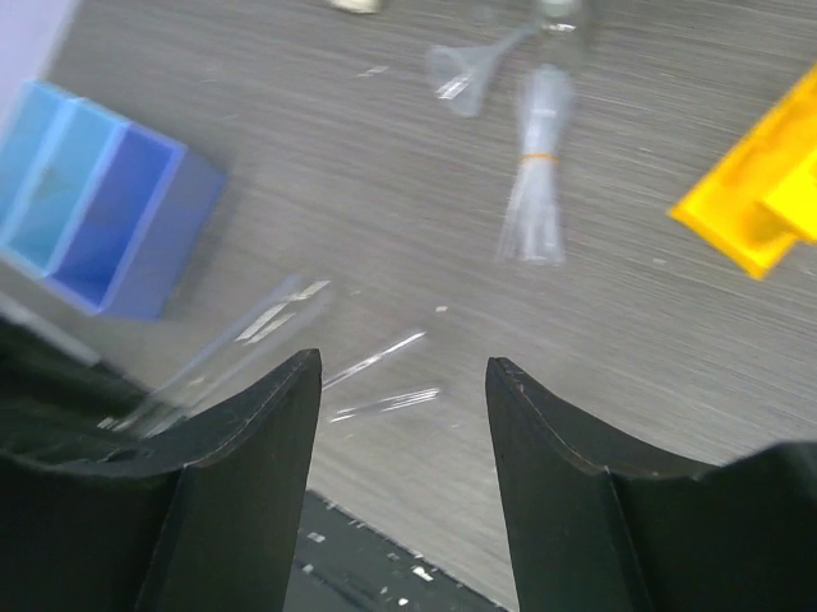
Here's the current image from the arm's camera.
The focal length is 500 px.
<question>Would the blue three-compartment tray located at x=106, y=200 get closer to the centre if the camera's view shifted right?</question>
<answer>no</answer>
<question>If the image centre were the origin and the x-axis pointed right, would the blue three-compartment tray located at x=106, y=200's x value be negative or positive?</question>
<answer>negative</answer>
